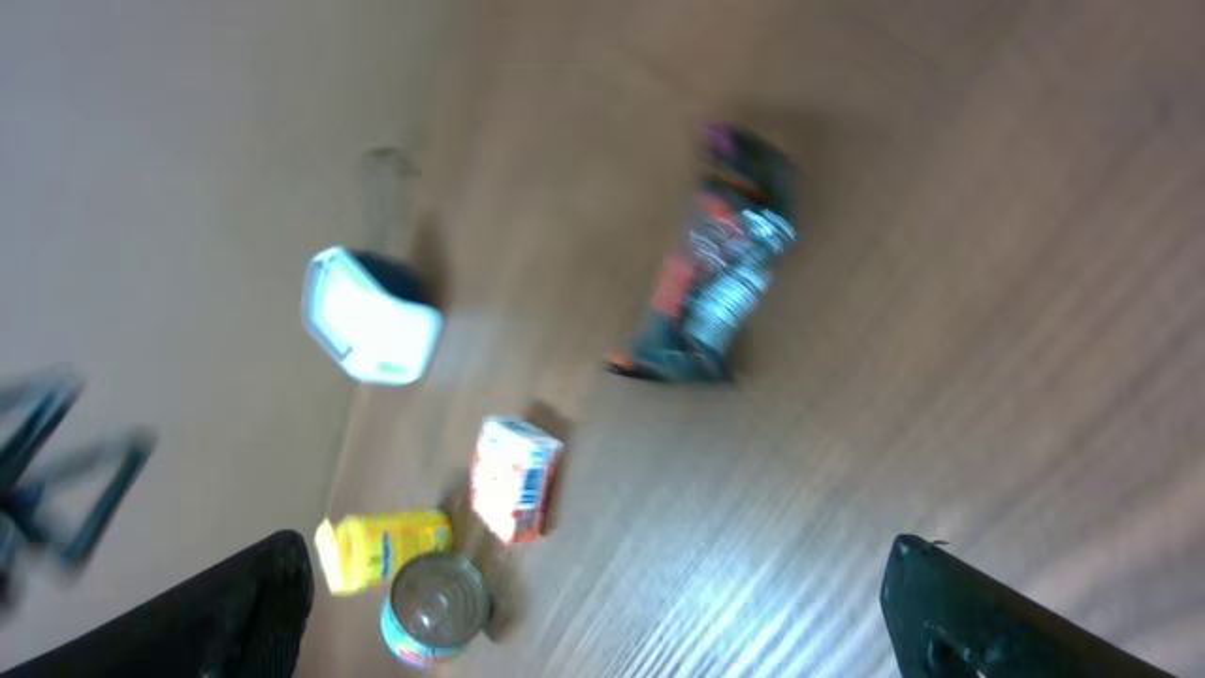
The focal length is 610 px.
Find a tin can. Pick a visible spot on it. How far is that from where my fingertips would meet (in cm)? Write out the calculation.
Where the fingertips would meet: at (595, 561), depth ≈ 9.5 cm
Tin can: at (437, 603), depth ≈ 44.1 cm
Ahead = object depth - fingertip depth = 44.1 - 9.5 = 34.6 cm
Right of the fingertips ≈ -11.5 cm
Down from the fingertips ≈ 15.8 cm
Distance = sqrt(ahead^2 + right^2 + down^2) = sqrt(34.6^2 + (-11.5)^2 + 15.8^2) = 39.7 cm
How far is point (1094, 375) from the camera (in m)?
0.180
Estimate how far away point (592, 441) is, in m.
0.375
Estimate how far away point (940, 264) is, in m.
0.217
